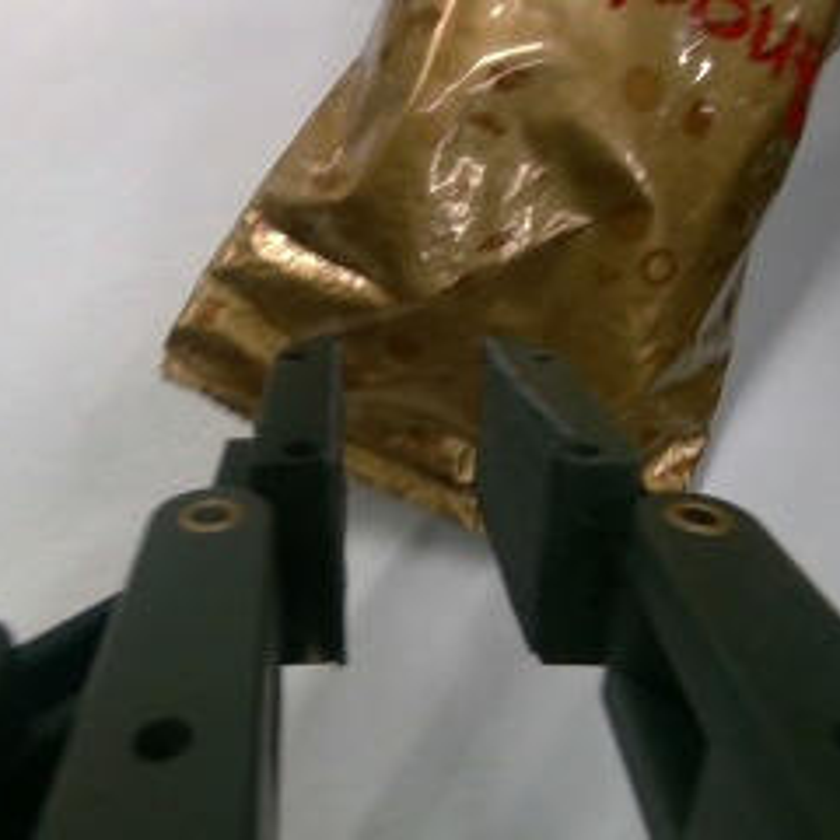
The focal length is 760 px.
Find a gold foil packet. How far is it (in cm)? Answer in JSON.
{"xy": [516, 190], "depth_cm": 10.6}
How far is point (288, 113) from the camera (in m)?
0.21
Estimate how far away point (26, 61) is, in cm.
22.8
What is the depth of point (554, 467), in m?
0.08
